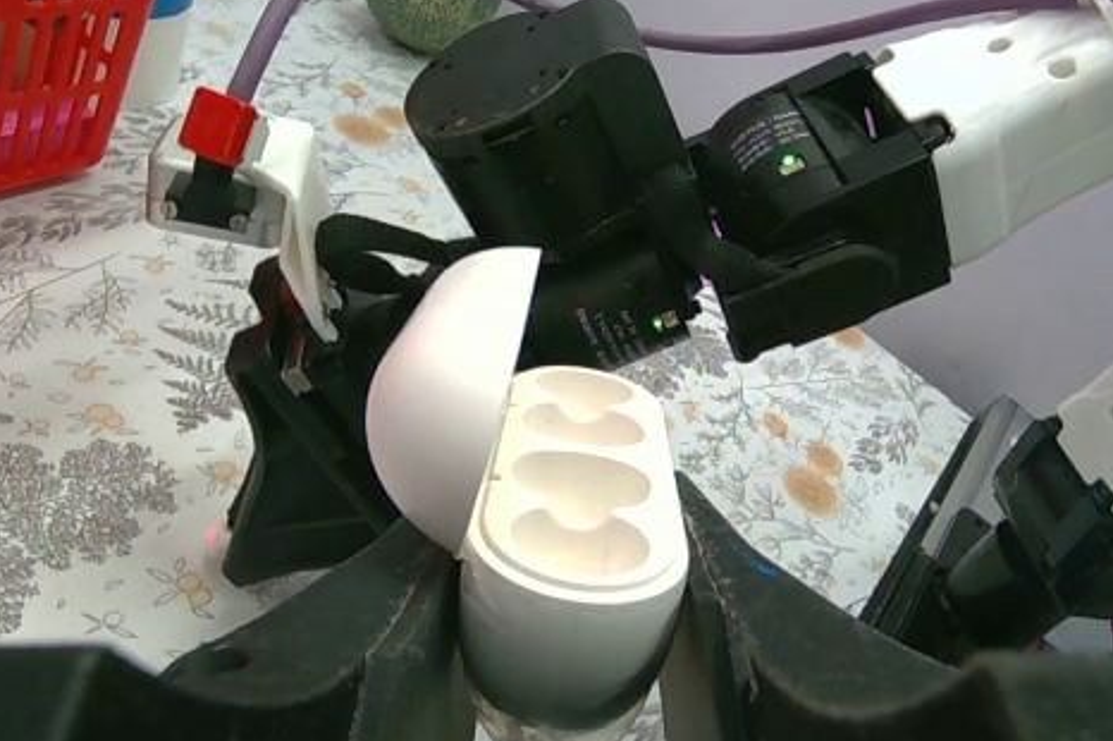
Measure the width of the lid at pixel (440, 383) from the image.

0.015 metres

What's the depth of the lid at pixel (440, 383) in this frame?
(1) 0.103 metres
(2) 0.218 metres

(1) 0.103 metres

